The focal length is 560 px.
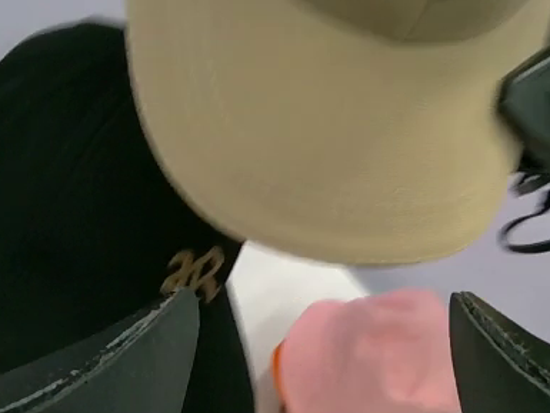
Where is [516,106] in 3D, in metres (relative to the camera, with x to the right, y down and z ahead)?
(0.089, -0.037, 0.200)

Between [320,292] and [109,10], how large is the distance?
20.39 inches

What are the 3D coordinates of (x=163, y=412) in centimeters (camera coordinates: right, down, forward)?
(-2.4, 4.5, 12.3)

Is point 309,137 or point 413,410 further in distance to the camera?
point 413,410

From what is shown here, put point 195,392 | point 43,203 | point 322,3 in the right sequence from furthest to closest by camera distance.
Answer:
point 195,392
point 43,203
point 322,3

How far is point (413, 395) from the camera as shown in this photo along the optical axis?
540 mm

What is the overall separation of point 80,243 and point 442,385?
410 mm

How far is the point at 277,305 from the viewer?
85.8cm

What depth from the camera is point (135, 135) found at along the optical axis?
0.919 feet

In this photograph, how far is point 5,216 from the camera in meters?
0.28

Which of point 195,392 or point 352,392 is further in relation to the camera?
point 352,392

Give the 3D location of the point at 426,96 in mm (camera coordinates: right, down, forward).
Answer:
(49, -36, 180)

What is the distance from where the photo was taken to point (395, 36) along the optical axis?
6.67 inches

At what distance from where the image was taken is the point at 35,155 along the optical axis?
0.27 metres

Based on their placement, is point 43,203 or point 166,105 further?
point 43,203

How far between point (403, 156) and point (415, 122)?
12 millimetres

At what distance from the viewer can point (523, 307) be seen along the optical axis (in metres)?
0.83

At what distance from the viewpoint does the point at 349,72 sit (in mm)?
170

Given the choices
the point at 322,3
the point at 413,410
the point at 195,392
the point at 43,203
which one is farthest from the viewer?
the point at 413,410

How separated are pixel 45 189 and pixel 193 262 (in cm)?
7.8

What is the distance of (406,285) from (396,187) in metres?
0.83

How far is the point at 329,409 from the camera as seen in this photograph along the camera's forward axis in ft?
1.94

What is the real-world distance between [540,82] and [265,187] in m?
0.12
